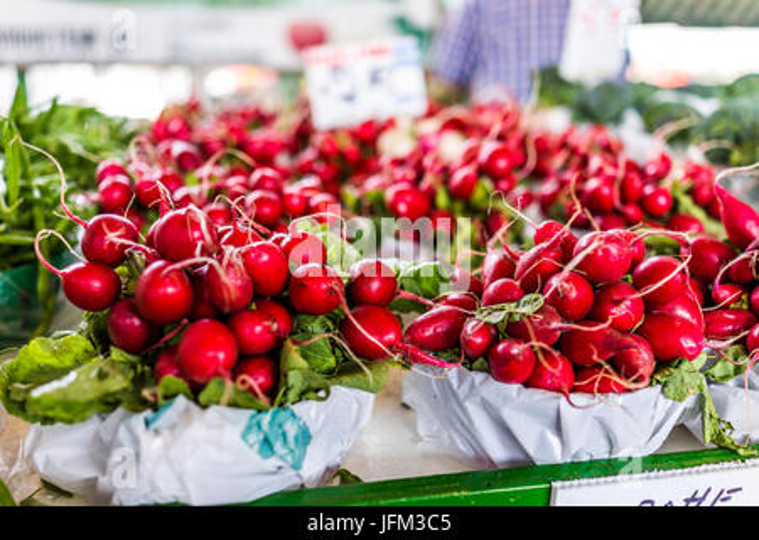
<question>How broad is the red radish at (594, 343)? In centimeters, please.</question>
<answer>2.6 cm.</answer>
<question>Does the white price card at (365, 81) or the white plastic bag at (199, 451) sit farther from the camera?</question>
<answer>The white price card.</answer>
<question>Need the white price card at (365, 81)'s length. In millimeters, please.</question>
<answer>144 mm.</answer>
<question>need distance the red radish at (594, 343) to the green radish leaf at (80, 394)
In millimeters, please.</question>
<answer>307 mm.</answer>
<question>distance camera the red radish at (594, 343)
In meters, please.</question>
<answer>0.618 m.</answer>
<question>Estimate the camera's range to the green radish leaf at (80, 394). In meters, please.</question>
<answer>0.566 m.</answer>
